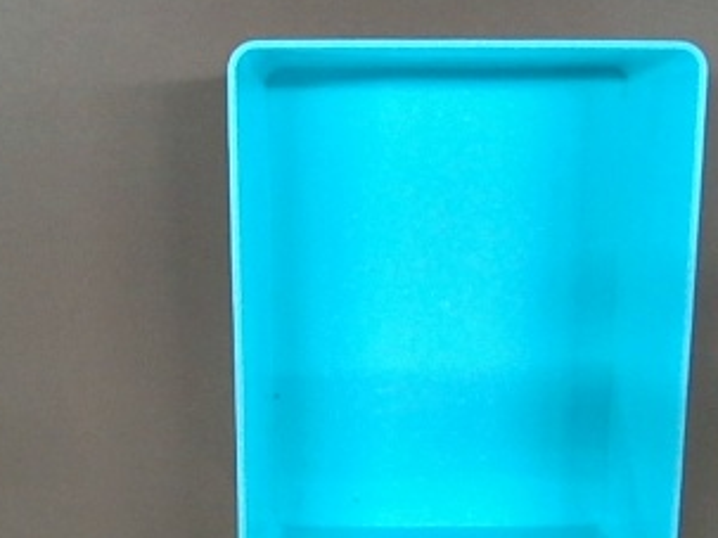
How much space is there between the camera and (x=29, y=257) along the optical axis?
571 millimetres

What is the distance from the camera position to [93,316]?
1.897 feet

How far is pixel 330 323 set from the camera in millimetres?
579

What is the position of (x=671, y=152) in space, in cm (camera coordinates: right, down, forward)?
(16.7, -6.2, 49.0)

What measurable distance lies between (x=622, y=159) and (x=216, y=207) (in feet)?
0.81

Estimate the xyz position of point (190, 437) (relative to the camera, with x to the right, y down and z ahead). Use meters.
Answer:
(-0.109, 0.108, 0.593)

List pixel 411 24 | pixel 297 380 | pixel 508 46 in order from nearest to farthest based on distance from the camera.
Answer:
pixel 508 46 → pixel 411 24 → pixel 297 380

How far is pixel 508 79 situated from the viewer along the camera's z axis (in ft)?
1.81

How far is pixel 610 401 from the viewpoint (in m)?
0.59

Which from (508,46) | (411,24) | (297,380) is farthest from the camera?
(297,380)

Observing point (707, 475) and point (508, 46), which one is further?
point (707, 475)

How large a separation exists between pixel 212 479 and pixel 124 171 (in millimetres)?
206

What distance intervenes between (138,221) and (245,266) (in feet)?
0.35

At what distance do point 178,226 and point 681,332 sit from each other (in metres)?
0.30

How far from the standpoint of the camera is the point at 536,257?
1.878ft

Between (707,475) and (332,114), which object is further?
(707,475)

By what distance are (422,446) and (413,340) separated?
71 mm

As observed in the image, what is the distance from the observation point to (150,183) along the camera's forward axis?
56.3cm

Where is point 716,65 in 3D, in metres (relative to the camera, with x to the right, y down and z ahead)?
(0.217, -0.124, 0.554)

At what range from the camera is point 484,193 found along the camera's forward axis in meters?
0.56

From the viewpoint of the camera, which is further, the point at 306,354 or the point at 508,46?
the point at 306,354

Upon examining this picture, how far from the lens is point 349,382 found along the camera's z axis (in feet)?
1.92

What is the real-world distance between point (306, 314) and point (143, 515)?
0.571ft
